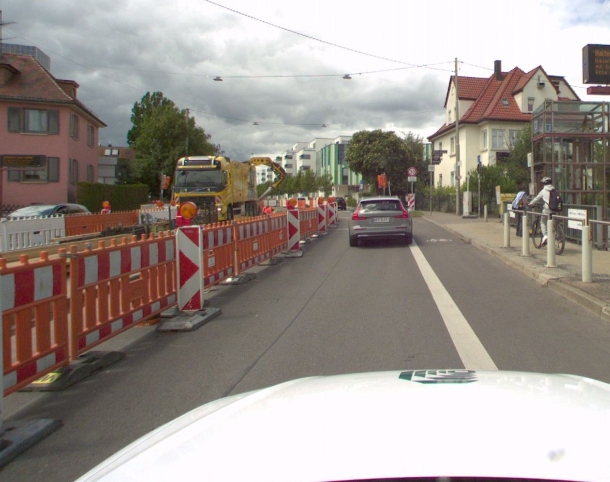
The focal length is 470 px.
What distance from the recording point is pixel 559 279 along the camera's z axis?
21.0ft

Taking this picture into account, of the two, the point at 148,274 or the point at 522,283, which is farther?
the point at 522,283

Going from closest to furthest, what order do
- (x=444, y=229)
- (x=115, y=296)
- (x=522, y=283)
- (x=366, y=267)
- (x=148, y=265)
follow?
(x=115, y=296)
(x=148, y=265)
(x=522, y=283)
(x=366, y=267)
(x=444, y=229)

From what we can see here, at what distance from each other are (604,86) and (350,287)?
498 cm

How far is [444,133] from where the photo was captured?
42.5 m

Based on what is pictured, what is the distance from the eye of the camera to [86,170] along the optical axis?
38503 millimetres

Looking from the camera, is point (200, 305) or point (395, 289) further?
point (395, 289)

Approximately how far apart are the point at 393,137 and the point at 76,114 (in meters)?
22.5

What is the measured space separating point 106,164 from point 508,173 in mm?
34312

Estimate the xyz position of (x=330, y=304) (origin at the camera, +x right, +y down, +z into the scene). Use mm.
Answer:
(411, 865, 6801)

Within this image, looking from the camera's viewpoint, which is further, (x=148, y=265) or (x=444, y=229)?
(x=444, y=229)

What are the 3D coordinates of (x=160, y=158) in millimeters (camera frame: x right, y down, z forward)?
(-12930, -7860, 49322)

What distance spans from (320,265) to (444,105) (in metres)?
38.0

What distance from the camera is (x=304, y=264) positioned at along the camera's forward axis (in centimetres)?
1081

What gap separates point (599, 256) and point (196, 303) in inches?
284

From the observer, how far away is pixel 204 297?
645 centimetres

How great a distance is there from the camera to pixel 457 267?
28.7 feet

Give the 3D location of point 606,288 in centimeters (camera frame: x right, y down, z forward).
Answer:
(403, 68, 563)

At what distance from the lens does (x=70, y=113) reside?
33.8m

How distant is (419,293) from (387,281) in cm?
120

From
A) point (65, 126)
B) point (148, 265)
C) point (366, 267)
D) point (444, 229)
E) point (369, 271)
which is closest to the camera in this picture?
point (148, 265)

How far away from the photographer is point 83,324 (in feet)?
16.5

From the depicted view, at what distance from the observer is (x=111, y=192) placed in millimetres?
35726
